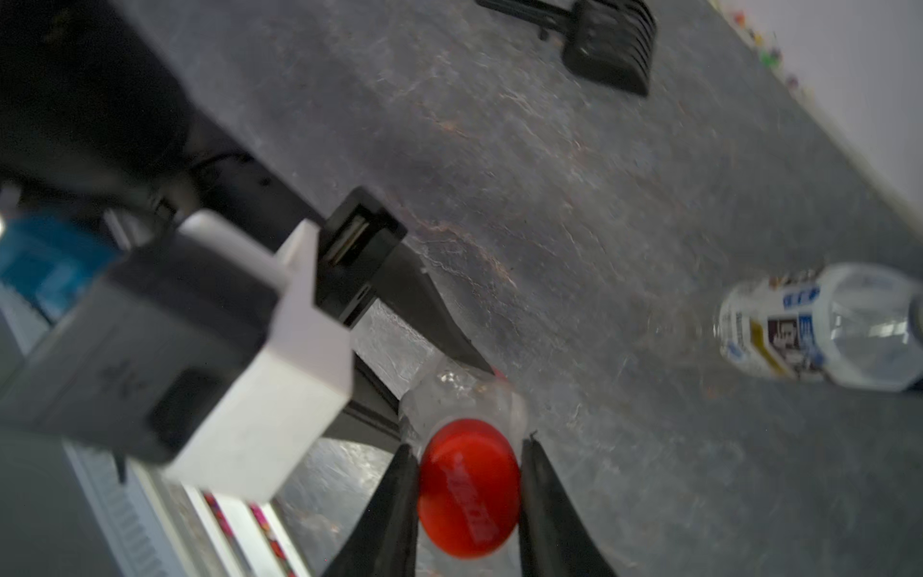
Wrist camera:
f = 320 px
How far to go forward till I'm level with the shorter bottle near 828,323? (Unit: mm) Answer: Ignoring sideways offset, the shorter bottle near 828,323 is ahead of the fingertips along the tool axis by 81 mm.
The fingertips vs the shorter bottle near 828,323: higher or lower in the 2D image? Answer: In the 2D image, the fingertips appear lower than the shorter bottle near 828,323.
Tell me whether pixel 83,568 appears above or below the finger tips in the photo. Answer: In the photo, pixel 83,568 is below the finger tips.
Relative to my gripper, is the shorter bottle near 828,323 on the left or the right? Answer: With the gripper as reference, the shorter bottle near 828,323 sits to the right.
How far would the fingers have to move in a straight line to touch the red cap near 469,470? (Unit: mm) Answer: Distance from the fingertips to the red cap near 469,470: 9 mm.
